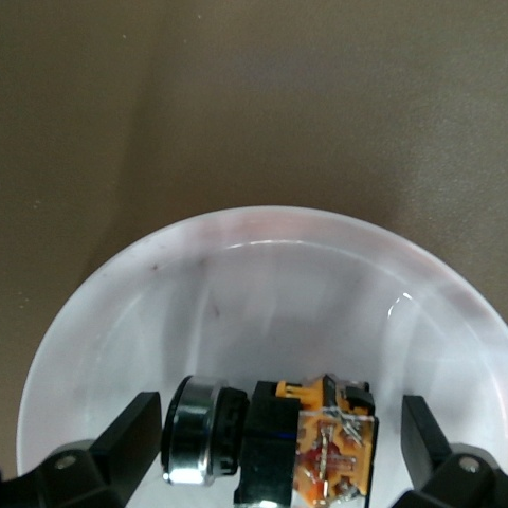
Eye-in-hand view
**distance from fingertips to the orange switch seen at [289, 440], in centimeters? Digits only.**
3.8

